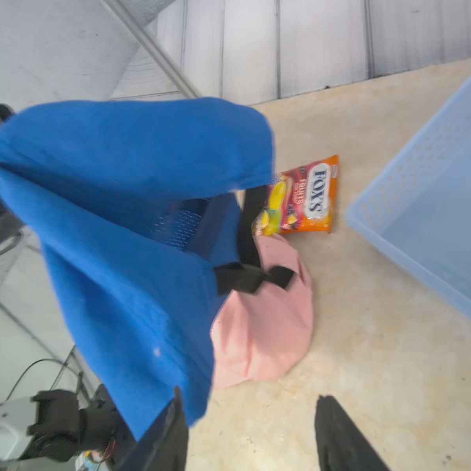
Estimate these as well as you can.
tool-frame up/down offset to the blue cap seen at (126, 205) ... 4.9 cm up
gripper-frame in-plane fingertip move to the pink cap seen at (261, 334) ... 0.8 cm right, 15.3 cm down
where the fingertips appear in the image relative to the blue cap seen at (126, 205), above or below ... below
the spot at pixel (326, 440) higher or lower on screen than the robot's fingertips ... lower
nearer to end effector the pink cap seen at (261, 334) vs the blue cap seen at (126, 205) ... blue cap
